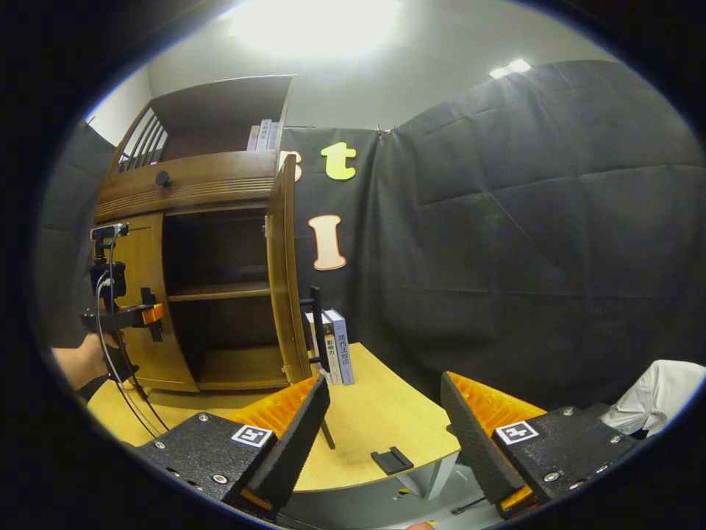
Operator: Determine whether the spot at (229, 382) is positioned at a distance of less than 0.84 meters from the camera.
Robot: yep
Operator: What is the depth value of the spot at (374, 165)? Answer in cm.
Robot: 135.8 centimeters
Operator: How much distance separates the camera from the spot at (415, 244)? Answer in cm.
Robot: 94.8 centimeters
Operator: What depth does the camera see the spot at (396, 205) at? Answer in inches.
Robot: 42.9 inches
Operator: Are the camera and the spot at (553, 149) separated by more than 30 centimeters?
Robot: yep
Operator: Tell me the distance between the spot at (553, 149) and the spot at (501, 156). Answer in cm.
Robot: 19.0 centimeters
